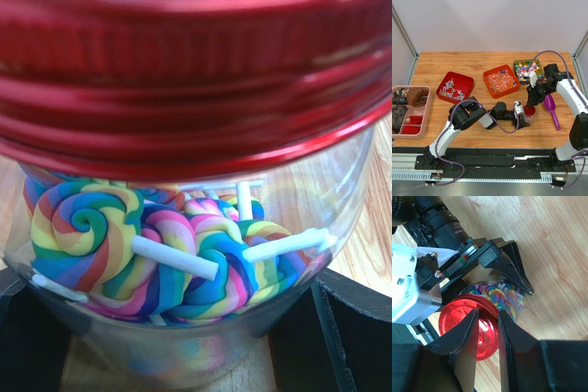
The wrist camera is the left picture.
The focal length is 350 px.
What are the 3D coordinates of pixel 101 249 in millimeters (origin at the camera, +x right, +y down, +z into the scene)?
(-19, 11, 69)

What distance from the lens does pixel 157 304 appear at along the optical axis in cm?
7.0

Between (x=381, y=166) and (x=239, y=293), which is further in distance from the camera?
(x=381, y=166)

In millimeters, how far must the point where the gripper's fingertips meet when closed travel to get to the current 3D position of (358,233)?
85

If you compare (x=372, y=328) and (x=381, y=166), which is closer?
(x=372, y=328)

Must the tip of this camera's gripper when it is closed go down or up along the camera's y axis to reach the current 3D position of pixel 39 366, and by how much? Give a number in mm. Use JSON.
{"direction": "down", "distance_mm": 27}

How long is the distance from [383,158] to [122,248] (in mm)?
168

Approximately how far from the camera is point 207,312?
2.76 inches

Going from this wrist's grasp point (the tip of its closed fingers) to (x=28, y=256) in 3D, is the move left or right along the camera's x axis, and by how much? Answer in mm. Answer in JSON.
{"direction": "left", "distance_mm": 26}

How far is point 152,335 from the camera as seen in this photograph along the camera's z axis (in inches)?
3.00

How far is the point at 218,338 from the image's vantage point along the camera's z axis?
0.273 feet

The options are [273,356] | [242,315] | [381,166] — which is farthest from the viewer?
[381,166]

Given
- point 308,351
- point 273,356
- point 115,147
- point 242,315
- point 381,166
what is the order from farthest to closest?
point 381,166 → point 273,356 → point 308,351 → point 242,315 → point 115,147

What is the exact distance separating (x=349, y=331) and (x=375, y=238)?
10.1 centimetres

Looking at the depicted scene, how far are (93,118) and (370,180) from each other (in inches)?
6.55

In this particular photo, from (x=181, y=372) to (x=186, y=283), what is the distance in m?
0.048

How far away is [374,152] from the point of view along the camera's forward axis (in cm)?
19.2

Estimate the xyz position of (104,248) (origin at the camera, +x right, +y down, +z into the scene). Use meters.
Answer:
(-0.018, 0.011, 0.069)

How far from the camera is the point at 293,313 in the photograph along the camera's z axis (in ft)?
0.352

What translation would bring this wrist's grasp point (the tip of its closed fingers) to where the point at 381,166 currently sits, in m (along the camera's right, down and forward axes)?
(0.106, -0.036, 0.039)

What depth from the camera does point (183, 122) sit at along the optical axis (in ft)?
0.169

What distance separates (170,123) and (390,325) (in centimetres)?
5.1

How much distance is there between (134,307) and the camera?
0.070 metres

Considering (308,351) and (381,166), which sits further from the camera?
(381,166)

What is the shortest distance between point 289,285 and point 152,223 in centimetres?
3.4

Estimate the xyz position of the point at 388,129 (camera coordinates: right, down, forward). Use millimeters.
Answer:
(107, -37, 204)

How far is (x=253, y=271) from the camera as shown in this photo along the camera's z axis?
0.237ft
